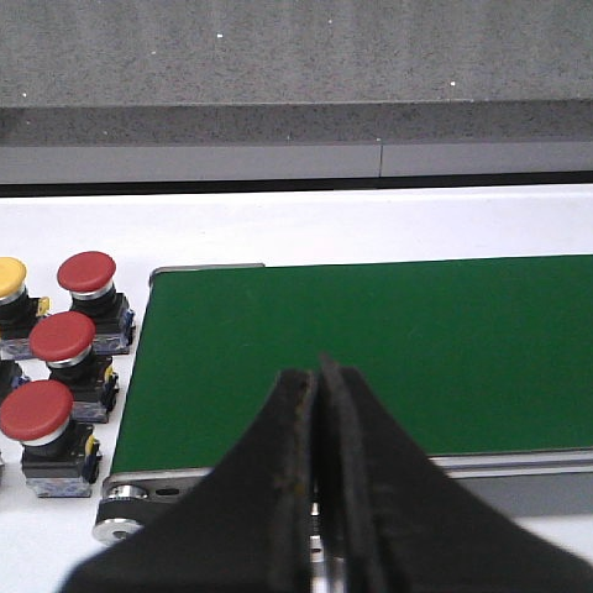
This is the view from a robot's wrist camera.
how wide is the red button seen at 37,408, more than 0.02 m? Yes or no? yes
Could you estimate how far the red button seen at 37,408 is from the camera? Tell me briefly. The red button seen at 37,408 appears at a camera distance of 0.331 m.
